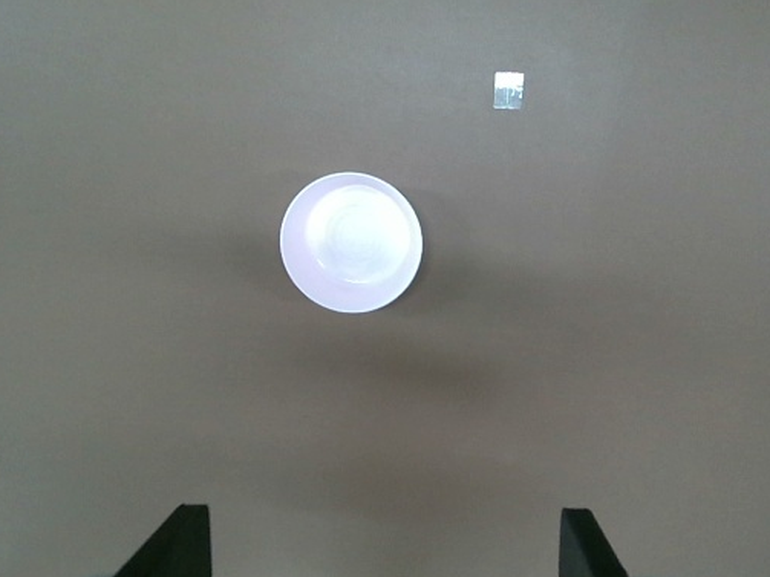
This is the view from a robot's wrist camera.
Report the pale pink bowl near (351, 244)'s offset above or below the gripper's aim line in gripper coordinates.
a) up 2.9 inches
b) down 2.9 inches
a)
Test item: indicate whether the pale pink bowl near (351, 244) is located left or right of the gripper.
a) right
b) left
b)
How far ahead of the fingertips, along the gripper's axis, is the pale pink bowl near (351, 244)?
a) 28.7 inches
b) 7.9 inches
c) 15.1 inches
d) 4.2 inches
c)
